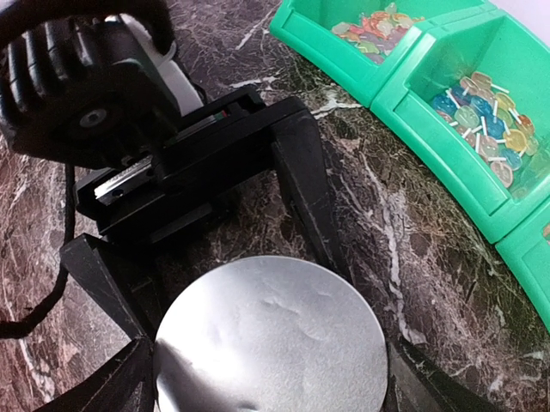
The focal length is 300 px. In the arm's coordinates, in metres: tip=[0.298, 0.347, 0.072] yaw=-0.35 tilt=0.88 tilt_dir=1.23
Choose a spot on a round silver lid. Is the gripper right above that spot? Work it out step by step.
Round silver lid: pixel (270, 334)
Spot straight below the gripper: (267, 356)
Offset right in the image ~ 0.001 m
Offset up in the image ~ 0.008 m
Image right, in the arm's axes = (cos(yaw), sin(yaw)) = (cos(-0.35), sin(-0.35)) = (0.939, -0.343)
Image up, in the arm's axes = (-sin(yaw), cos(yaw)) = (0.343, 0.939)
Move = offset right * image right + offset up * image up = 0.001 * (0.939, -0.343) + 0.008 * (0.343, 0.939) = (0.004, 0.007) m
New position = tip + move = (0.298, 0.347) + (0.004, 0.007) = (0.302, 0.354) m
Distance to move = sqrt(0.004**2 + 0.007**2) = 0.008 m
Lined up (within 0.02 m)? 0.008 < 0.02, so yes
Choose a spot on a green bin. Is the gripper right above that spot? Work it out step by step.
Green bin: pixel (302, 23)
Spot straight below the gripper: (267, 356)
Offset right in the image ~ 0.028 m
Offset up in the image ~ 0.226 m
Image right, in the arm's axes = (cos(yaw), sin(yaw)) = (cos(-0.35), sin(-0.35)) = (0.939, -0.343)
Image up, in the arm's axes = (-sin(yaw), cos(yaw)) = (0.343, 0.939)
Move = offset right * image right + offset up * image up = 0.028 * (0.939, -0.343) + 0.226 * (0.343, 0.939) = (0.104, 0.203) m
New position = tip + move = (0.298, 0.347) + (0.104, 0.203) = (0.402, 0.550) m
Distance to move = sqrt(0.104**2 + 0.203**2) = 0.228 m
Lined up (within 0.02 m)? 0.228 >= 0.02, so no
